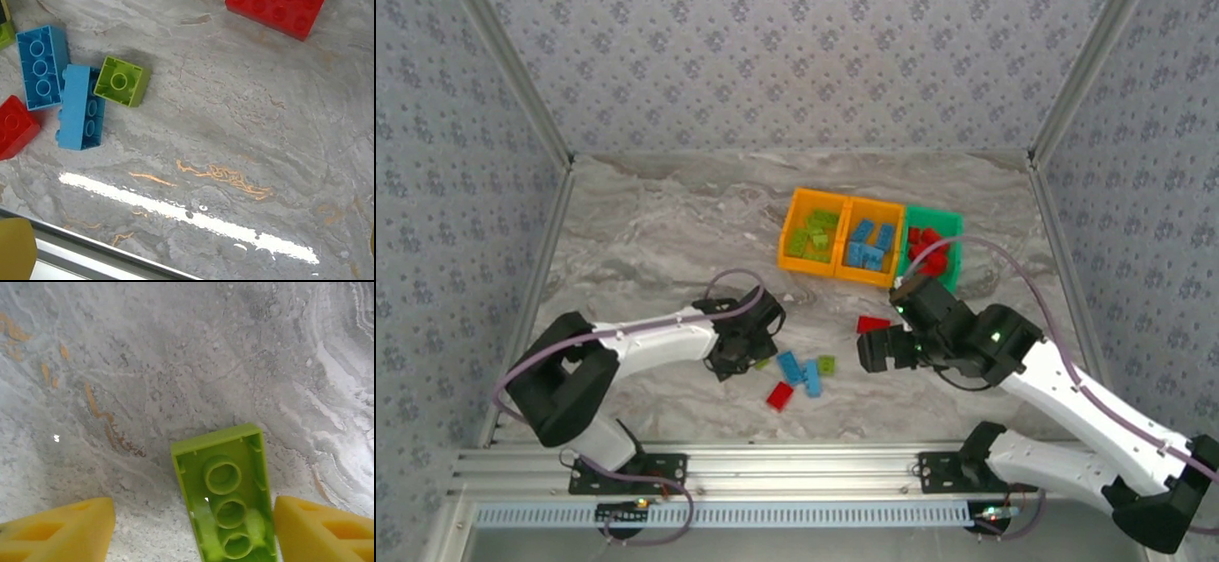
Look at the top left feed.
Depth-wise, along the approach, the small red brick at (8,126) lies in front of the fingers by 17.4 centimeters.
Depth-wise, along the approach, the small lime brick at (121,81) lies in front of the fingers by 18.0 centimeters.
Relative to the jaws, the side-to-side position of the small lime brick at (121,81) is 6.1 centimeters left.
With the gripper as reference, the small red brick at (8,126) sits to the left.
